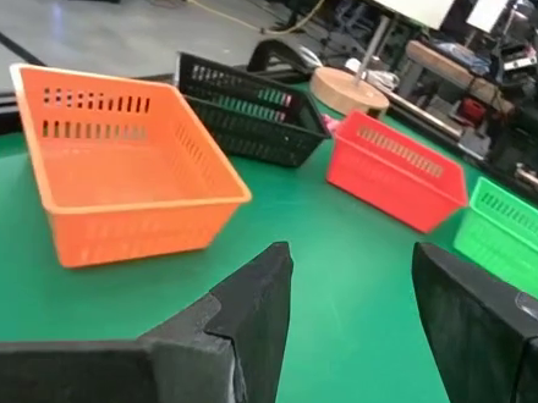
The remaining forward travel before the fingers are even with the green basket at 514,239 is 273 mm.
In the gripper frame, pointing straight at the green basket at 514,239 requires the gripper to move down.
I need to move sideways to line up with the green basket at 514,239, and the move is 196 mm right.
